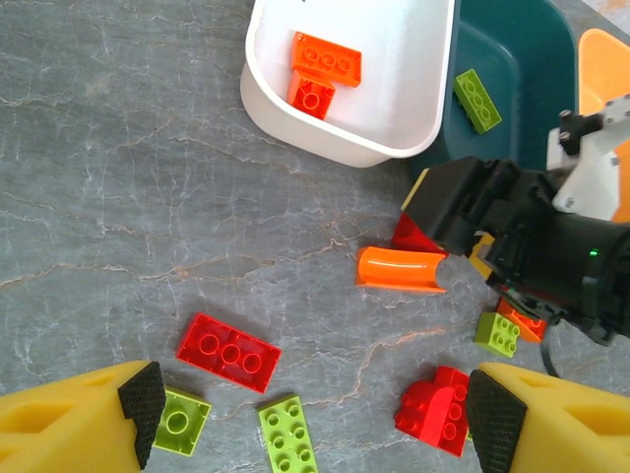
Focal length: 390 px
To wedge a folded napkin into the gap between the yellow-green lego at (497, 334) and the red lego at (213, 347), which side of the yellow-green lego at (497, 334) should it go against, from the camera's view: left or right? Left
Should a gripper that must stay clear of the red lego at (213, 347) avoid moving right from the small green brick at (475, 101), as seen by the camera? No
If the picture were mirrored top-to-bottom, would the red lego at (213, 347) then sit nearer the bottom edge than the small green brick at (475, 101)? No
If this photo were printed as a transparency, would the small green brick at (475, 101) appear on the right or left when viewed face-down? Left
